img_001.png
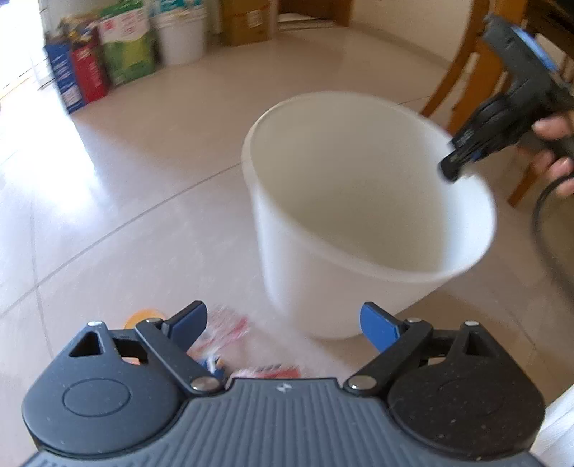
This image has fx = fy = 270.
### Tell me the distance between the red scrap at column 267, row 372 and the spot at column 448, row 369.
32.3 cm.

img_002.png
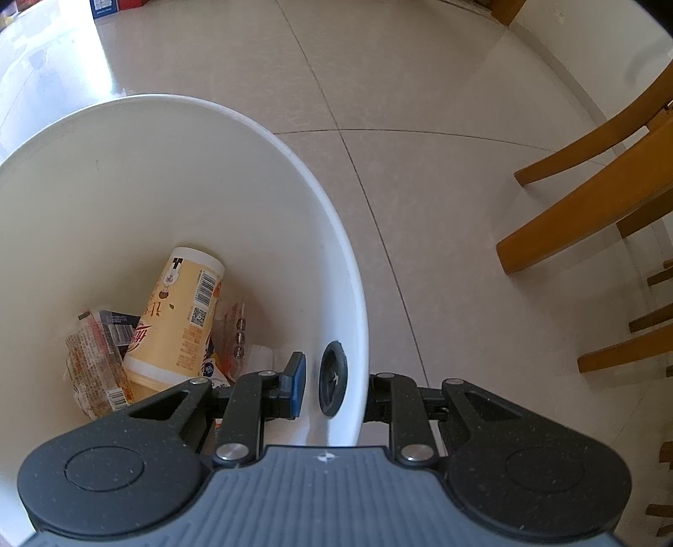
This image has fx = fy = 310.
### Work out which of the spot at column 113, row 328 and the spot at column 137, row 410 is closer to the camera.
The spot at column 137, row 410.

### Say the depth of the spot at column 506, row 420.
6.5 cm.

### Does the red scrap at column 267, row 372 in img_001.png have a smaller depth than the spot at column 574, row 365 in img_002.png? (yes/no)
Yes.

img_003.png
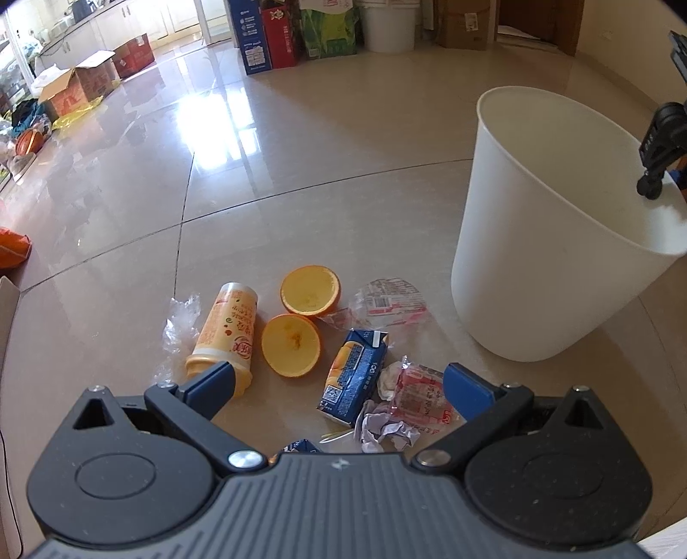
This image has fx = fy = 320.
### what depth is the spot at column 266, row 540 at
3.8 cm.

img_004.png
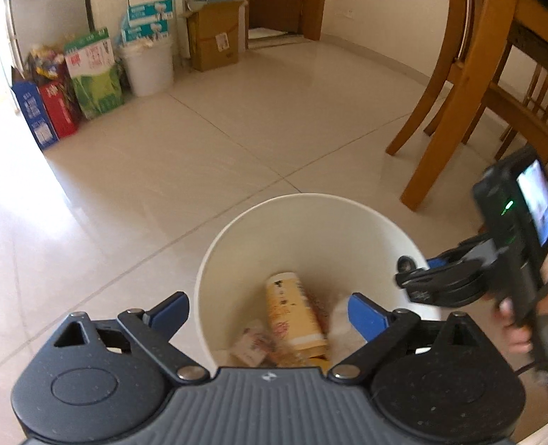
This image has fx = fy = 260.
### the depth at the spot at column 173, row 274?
53.4 cm.

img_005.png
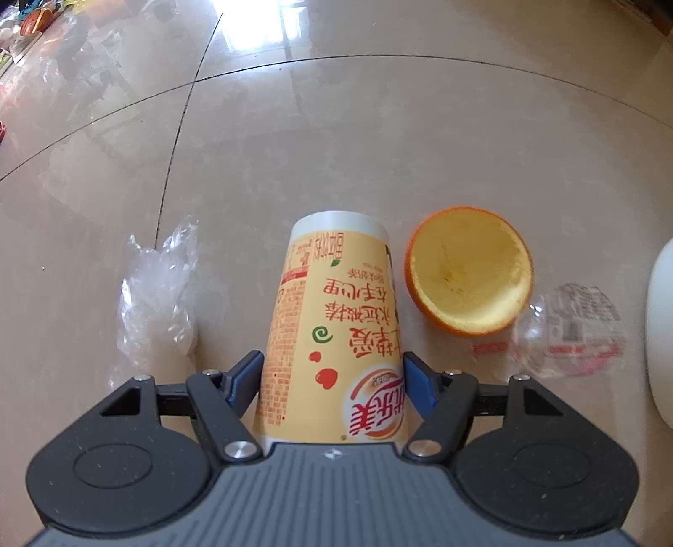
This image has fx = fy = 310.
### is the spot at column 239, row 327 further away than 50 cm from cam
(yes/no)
No.

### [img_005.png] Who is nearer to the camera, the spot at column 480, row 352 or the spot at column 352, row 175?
The spot at column 480, row 352.

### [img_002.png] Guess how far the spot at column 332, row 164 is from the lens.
44.9 cm.

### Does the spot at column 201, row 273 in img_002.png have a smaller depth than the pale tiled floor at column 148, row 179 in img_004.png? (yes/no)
Yes.

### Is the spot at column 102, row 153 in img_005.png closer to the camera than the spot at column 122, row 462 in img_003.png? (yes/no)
No.

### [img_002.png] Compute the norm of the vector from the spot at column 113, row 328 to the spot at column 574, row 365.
70.6 cm.

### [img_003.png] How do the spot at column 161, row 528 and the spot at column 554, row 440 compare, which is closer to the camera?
The spot at column 161, row 528.

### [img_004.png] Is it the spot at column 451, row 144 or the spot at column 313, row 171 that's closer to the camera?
The spot at column 451, row 144.

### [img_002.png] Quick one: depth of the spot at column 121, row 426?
5.9 cm.

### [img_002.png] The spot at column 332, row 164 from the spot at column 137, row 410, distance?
44.7 cm.

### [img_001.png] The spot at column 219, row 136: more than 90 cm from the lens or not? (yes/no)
No.

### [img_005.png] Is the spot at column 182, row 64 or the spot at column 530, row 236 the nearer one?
The spot at column 530, row 236.

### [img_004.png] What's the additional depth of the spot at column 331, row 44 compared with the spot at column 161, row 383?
164.5 cm.

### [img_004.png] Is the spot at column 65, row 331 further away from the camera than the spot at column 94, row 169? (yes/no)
No.

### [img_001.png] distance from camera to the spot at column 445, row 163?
25.3 cm.

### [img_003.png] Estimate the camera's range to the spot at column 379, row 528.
4.2 cm.

